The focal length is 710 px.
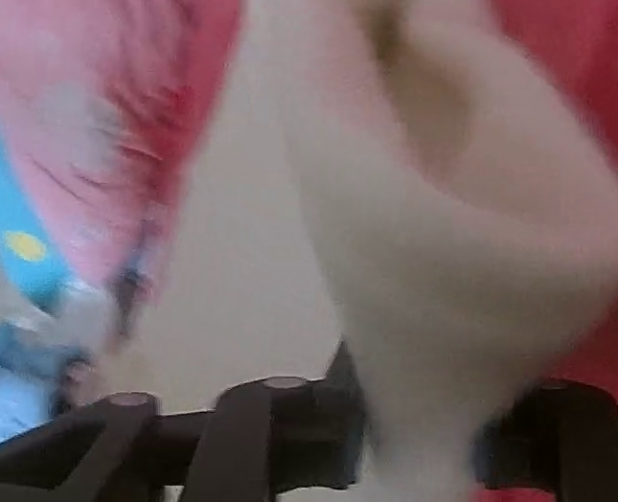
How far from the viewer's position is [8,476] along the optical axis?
0.07 metres

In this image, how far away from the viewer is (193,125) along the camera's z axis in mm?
673

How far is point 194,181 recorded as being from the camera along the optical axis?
0.51m

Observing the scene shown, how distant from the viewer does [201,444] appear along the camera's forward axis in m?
0.08

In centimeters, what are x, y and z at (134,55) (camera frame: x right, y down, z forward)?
(-17.2, -18.4, 67.0)

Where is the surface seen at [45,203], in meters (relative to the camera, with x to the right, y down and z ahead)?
(-0.294, -0.047, 0.767)

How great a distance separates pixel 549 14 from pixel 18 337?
0.92m

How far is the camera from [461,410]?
9.2 centimetres

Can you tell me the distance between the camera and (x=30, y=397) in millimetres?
724

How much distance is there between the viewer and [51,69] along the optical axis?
657 mm

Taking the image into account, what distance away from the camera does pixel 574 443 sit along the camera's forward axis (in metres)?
0.08

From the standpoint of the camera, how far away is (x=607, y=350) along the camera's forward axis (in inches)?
5.34

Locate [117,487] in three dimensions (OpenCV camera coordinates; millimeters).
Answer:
(-21, 26, 74)
